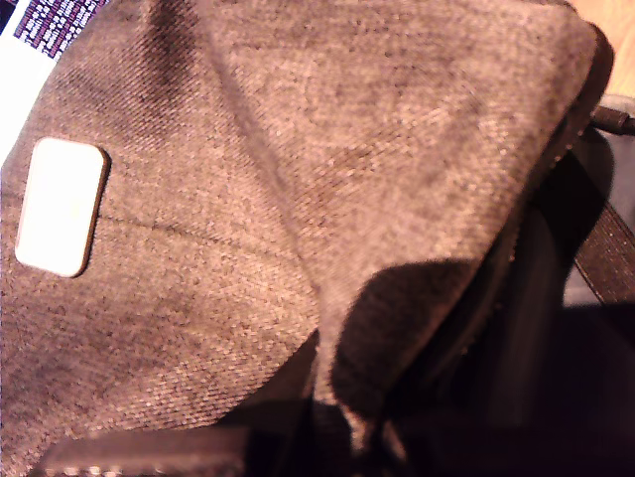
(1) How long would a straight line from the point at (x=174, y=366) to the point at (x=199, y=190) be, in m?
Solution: 0.055 m
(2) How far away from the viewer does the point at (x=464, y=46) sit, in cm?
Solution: 9.2 cm
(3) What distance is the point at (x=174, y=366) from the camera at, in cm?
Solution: 13.2 cm
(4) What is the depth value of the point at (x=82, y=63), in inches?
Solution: 6.1 in
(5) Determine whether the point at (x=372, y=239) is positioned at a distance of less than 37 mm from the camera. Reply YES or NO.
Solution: NO
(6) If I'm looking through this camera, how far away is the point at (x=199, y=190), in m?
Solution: 0.146 m
